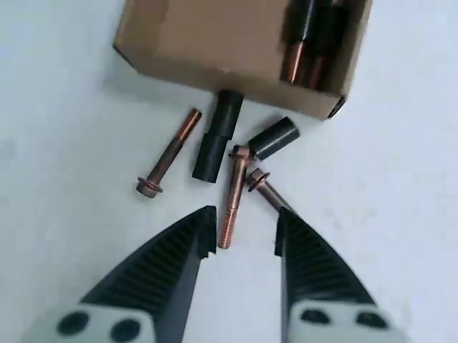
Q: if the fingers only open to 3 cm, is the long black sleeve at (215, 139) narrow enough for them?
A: Yes
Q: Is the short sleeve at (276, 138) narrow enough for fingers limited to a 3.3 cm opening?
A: Yes
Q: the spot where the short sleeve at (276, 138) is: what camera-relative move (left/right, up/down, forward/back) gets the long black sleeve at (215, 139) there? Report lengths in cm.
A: 4.1 cm right, 0.0 cm up, 0.6 cm back
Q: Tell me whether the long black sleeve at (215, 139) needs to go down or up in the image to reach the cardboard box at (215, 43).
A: Up
